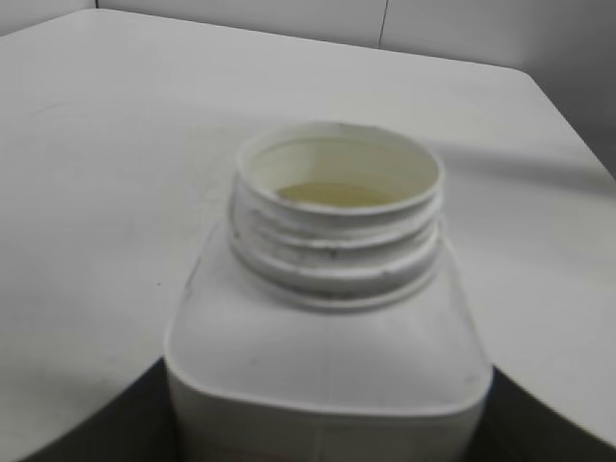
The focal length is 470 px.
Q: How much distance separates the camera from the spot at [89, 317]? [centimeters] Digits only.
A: 18.8
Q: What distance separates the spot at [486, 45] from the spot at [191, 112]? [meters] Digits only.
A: 0.341
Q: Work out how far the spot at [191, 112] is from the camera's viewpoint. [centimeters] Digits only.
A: 33.7
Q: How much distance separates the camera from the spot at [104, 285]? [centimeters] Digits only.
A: 20.2
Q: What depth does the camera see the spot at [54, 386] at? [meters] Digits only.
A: 0.163
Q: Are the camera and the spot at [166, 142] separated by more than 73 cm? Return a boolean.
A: False
